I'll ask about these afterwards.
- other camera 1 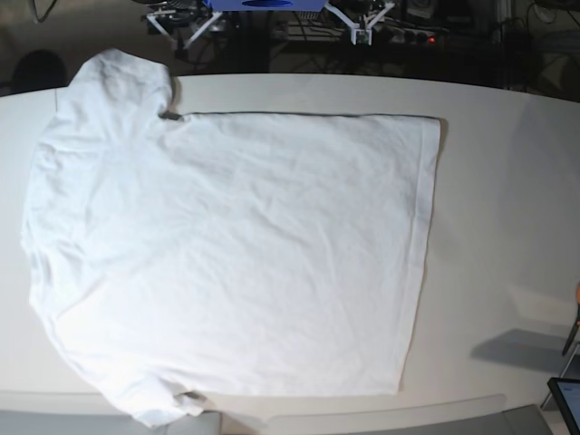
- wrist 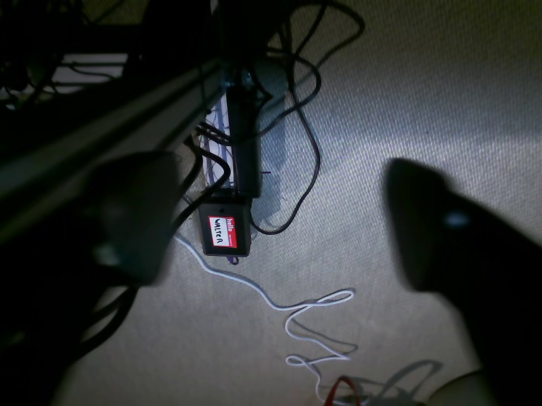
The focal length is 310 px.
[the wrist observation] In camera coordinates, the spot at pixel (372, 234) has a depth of 64.3 cm.
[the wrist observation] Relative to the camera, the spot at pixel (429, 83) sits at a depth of 50.8 cm.
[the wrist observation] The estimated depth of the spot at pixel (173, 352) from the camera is 83.7 cm.
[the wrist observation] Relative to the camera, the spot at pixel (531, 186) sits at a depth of 58.8 cm.
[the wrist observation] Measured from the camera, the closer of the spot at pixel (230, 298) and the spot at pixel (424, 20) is the spot at pixel (424, 20).
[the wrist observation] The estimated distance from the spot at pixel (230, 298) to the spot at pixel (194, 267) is 11.9 cm.
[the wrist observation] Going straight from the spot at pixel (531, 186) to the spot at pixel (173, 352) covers 92.1 cm.
